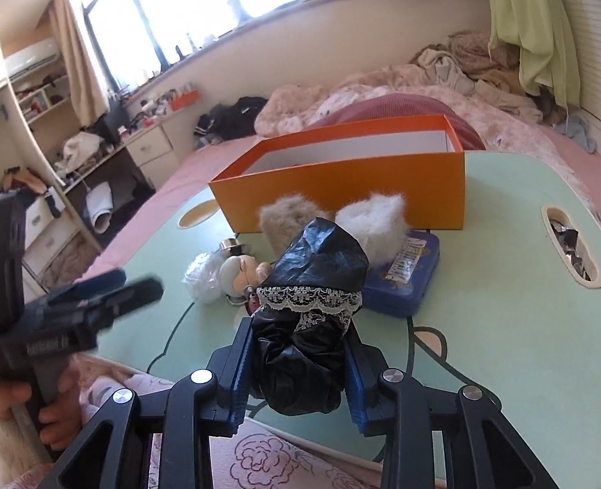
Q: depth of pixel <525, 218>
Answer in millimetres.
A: 178 mm
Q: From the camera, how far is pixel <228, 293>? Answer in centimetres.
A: 20.2 cm
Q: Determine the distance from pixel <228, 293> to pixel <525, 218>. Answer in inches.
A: 10.5 in
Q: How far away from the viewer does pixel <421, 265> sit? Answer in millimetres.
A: 154 mm
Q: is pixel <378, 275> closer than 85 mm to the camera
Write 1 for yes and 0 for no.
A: 0
